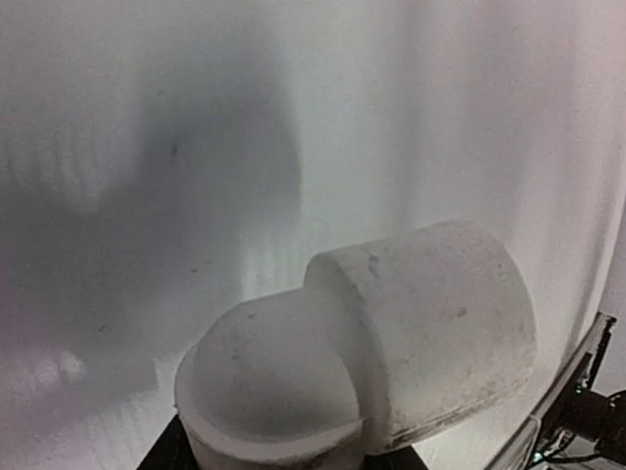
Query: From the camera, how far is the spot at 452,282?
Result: It's 2.8 in away.
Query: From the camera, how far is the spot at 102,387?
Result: It's 3.8 in away.
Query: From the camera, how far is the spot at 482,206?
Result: It's 7.9 in away.
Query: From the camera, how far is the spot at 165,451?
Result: It's 2.7 in away.
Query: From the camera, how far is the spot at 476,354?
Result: It's 2.7 in away.
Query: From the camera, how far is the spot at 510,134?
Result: It's 8.0 in away.
